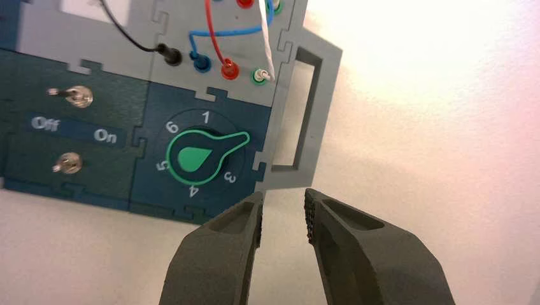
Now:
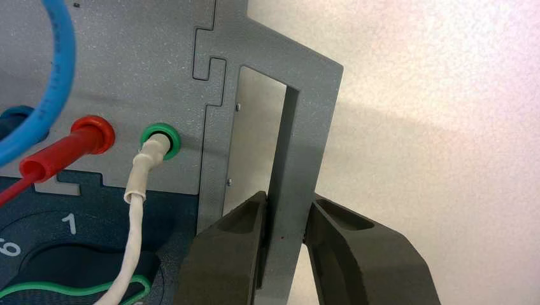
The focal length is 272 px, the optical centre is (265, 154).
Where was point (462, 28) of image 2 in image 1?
[412, 59]
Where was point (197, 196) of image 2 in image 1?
[270, 107]
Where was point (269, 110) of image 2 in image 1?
[298, 100]
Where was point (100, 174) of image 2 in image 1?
[227, 91]
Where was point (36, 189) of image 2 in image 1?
[195, 96]
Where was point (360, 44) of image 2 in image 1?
[352, 64]
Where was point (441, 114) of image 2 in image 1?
[406, 110]
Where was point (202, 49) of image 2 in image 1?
[281, 38]
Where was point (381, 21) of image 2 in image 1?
[364, 52]
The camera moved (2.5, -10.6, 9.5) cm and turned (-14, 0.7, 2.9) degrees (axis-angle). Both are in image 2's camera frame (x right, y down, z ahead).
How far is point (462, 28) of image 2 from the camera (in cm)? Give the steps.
In image 1: (412, 59)
Lens distortion: small
With the camera's turn undone = (412, 59) rotated by (14, -0.7, -2.9) degrees = (419, -32)
Shift in y = -32 - 28 = -60 px
Pixels from centre = -32 - 154 = -186 px
Depth = (focal length * move down - pixels from centre * move ahead) / shift = (272 * (-10.6) - (-186) * 9.5) / (-60) = (-2883.2 - (-1767)) / (-60) = -1116.2 / (-60) = 18.6 cm
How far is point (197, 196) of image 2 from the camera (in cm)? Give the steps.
In image 1: (270, 107)
Lens distortion: small
With the camera's turn undone = (270, 107) rotated by (14, -0.7, -2.9) degrees = (263, 34)
Shift in y = 34 - 196 = -162 px
Pixels from centre = 34 - 154 = -120 px
Depth = (focal length * move down - pixels from centre * move ahead) / shift = (272 * (-10.6) - (-120) * 9.5) / (-162) = (-2883.2 - (-1140)) / (-162) = -1743.2 / (-162) = 10.8 cm
